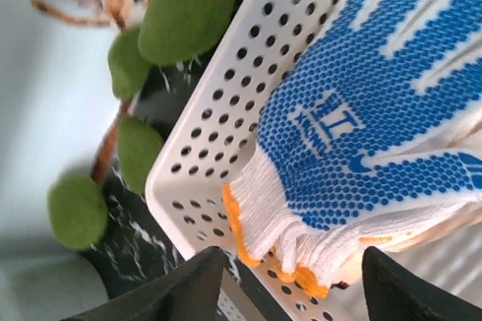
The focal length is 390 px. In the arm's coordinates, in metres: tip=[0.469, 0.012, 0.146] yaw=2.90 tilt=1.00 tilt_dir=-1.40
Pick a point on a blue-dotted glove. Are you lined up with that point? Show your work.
Blue-dotted glove: at (423, 50)
Where the gripper would land, going straight down: (368, 242)
Error right in the image ≈ 0.032 m
Error up in the image ≈ 0.100 m
Image right, in the arm's axes = (cos(yaw), sin(yaw)) = (cos(2.90), sin(2.90)) = (-0.971, 0.239)
Image up, in the arm's axes = (-sin(yaw), cos(yaw)) = (-0.239, -0.971)
Move = error right × image right + error up × image up = 0.032 × (-0.971, 0.239) + 0.100 × (-0.239, -0.971) = (-0.055, -0.089) m
New position = tip + move = (0.469, 0.012) + (-0.055, -0.089) = (0.414, -0.077) m
Distance to move = √((-0.055)² + (-0.089)²) = 0.105 m
Lined up (within 0.02 m)? 0.105 ≥ 0.02, so no
